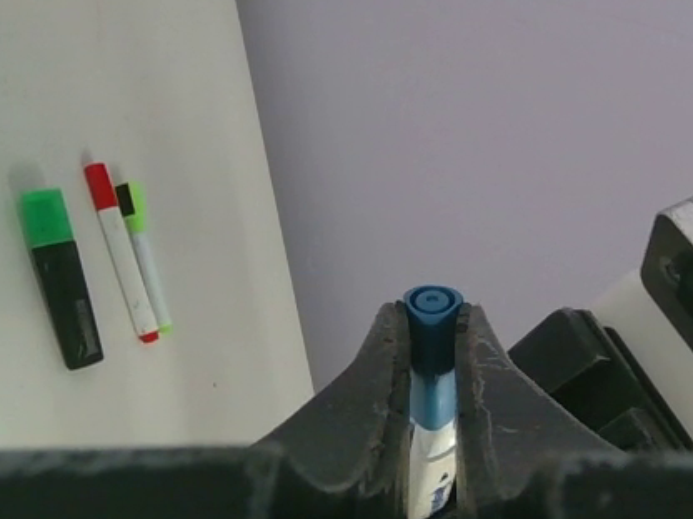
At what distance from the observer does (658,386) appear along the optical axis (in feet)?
0.704

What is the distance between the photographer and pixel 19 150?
1.457 ft

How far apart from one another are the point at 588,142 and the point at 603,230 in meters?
0.088

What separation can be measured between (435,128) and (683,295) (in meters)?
0.551

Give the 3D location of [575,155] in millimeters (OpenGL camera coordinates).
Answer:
(225, 102, -675)

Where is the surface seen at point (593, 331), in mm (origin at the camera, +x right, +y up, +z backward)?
(78, -23, -218)

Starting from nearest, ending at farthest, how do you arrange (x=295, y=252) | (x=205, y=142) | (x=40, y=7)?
(x=40, y=7) → (x=205, y=142) → (x=295, y=252)

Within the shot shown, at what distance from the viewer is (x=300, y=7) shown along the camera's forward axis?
0.794 metres

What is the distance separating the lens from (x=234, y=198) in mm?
658

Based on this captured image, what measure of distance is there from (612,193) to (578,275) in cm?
8.5

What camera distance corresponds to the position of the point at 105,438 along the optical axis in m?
0.448

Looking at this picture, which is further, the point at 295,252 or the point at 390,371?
the point at 295,252

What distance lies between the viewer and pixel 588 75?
2.206 feet

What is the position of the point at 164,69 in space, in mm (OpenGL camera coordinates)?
(-148, 158, -610)

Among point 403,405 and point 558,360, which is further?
point 558,360

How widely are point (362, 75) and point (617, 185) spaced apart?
0.292 meters

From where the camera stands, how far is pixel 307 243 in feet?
2.524

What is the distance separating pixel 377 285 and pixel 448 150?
6.20 inches

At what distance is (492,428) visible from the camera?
83 millimetres

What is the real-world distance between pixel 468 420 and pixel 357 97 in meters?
0.703

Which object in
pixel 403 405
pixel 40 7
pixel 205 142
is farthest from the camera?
pixel 205 142

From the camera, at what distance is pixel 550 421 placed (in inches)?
3.37

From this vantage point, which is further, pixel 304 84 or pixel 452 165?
pixel 304 84
